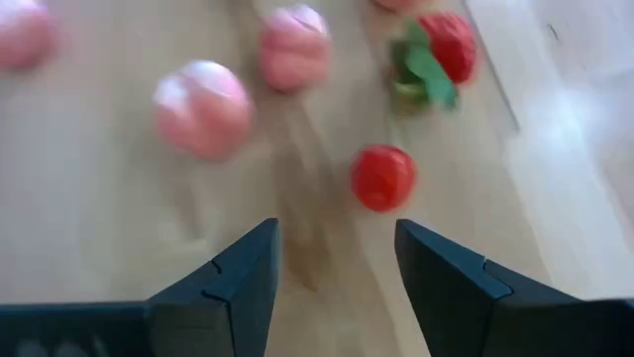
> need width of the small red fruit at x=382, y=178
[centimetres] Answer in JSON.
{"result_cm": 2.5}
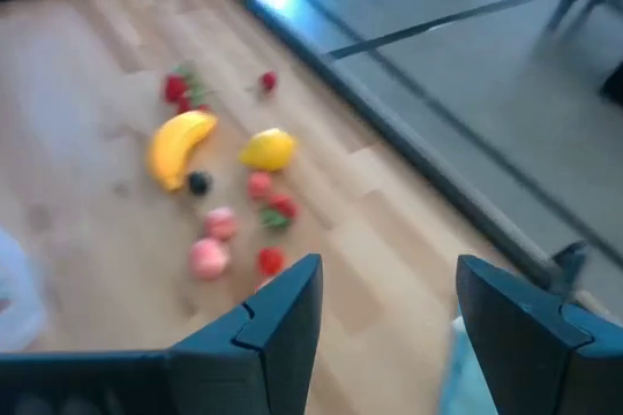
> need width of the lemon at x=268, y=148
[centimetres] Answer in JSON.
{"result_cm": 4.6}
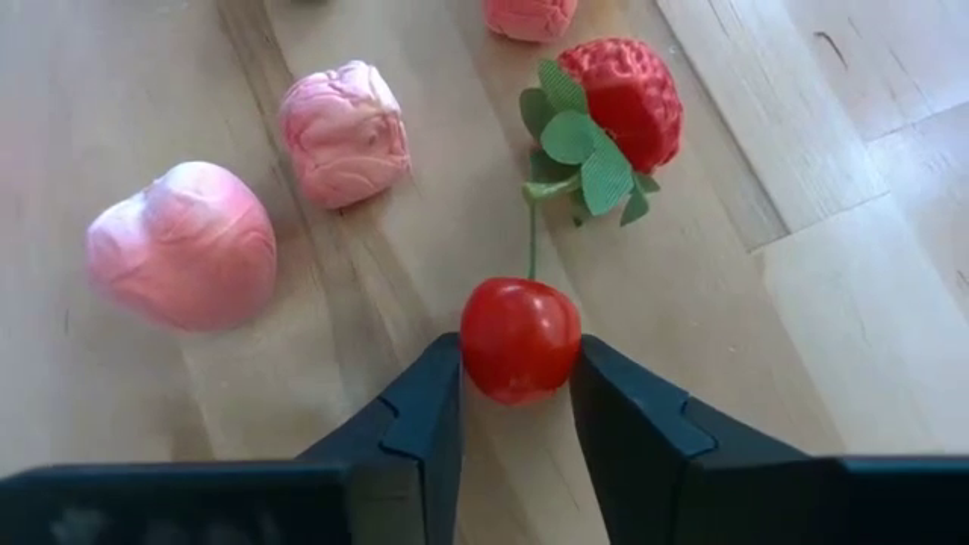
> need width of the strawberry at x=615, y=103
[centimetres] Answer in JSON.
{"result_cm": 1.8}
